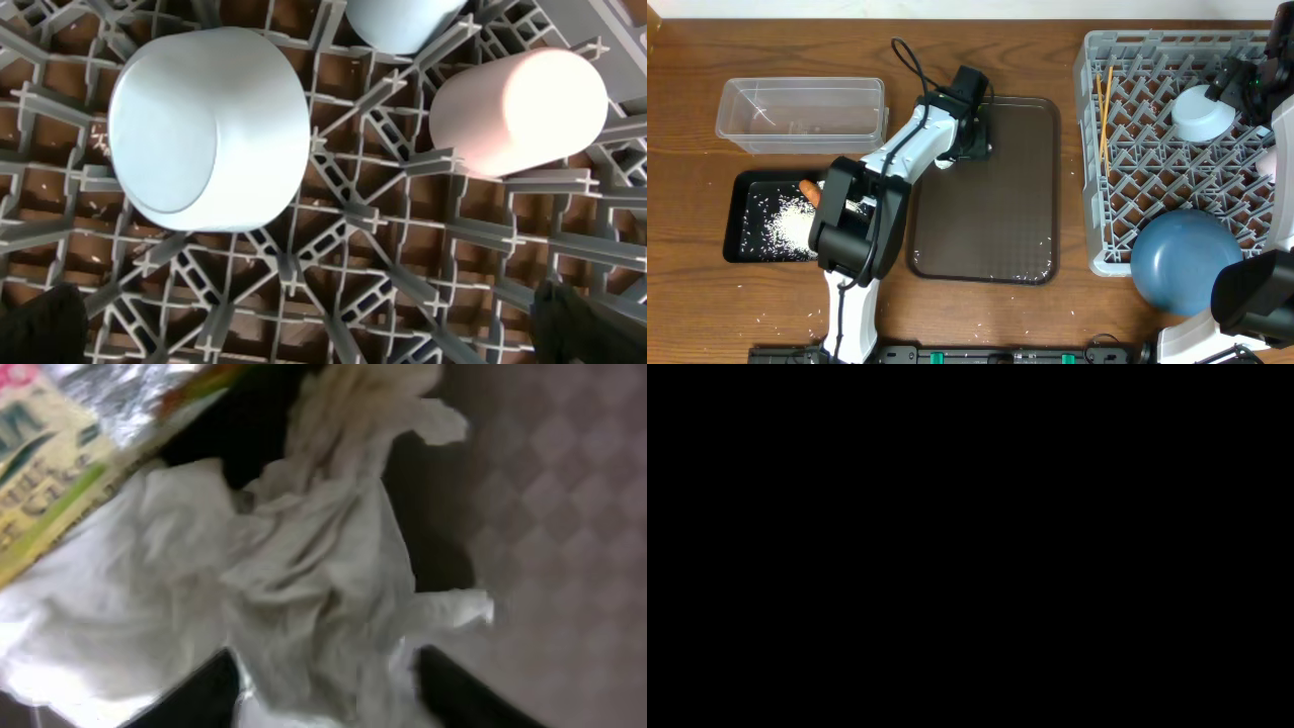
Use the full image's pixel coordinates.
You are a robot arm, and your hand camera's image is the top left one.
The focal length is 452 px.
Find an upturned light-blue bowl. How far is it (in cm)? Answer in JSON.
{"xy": [205, 130], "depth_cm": 20.8}
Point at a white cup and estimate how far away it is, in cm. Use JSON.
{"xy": [517, 110], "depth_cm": 22.2}
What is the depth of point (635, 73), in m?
0.293
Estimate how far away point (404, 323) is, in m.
0.312
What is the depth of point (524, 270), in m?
0.327
